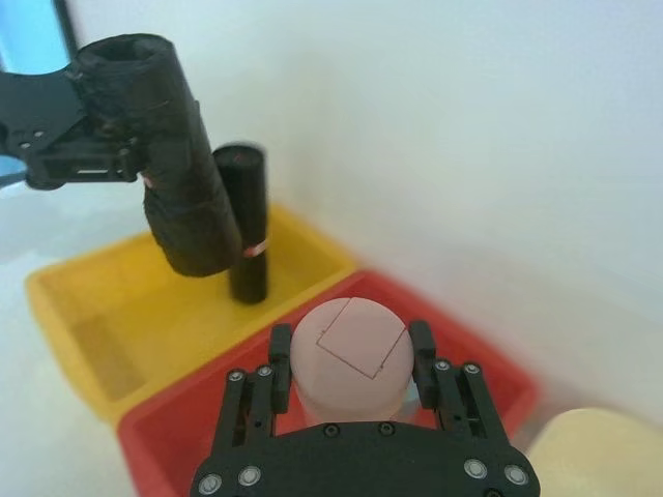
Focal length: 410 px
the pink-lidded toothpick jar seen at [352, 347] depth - 15 centimeters.
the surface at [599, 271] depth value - 25 centimeters.
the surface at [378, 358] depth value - 15 centimeters.
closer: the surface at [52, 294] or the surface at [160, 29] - The surface at [52, 294].
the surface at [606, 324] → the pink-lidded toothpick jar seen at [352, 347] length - 20 centimeters.
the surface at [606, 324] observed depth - 26 centimeters.
